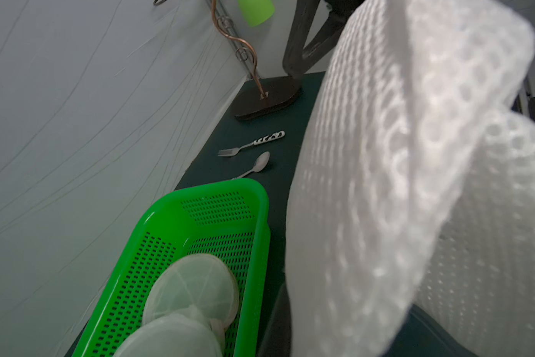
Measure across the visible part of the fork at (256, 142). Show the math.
Physical span ≈ 18.5 cm
Edges: (217, 155), (284, 134)
Span in pixels = √((284 - 217)² + (155 - 134)²) = 70 px
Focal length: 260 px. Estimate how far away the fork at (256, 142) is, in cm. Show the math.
Distance from the camera = focal length × physical span / span in pixels = 260 × 18.5 / 70 = 68.7 cm
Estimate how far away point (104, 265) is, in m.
0.534
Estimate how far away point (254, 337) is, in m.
0.340
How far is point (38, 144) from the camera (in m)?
0.440
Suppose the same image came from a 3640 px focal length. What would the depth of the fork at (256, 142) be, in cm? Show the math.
Distance from the camera = focal length × physical span / span in pixels = 3640 × 18.5 / 70 = 962.0 cm
